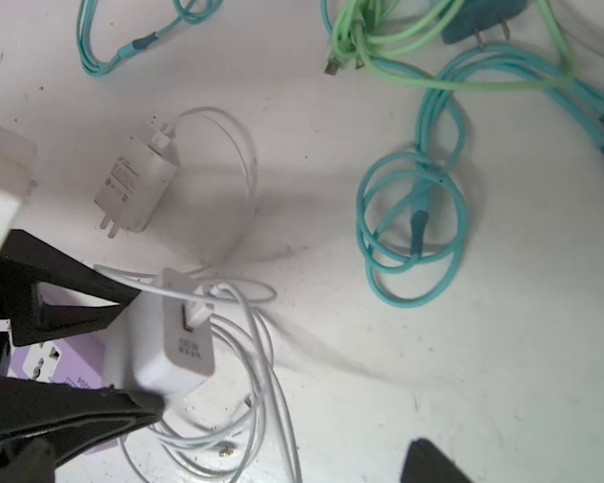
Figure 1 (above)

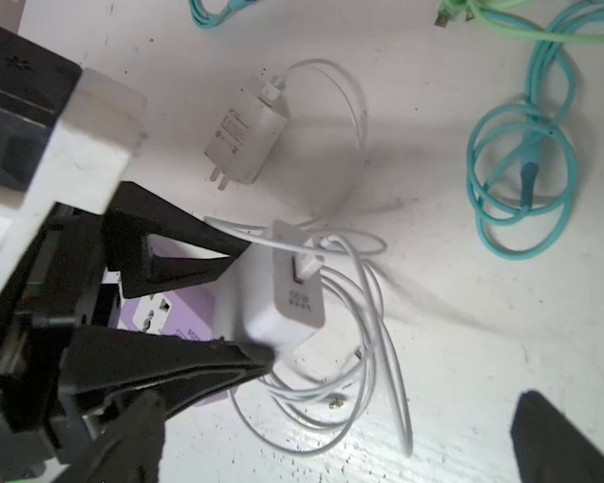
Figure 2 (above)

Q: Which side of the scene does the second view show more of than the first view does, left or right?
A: Left.
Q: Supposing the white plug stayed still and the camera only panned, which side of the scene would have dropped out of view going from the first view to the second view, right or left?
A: Right.
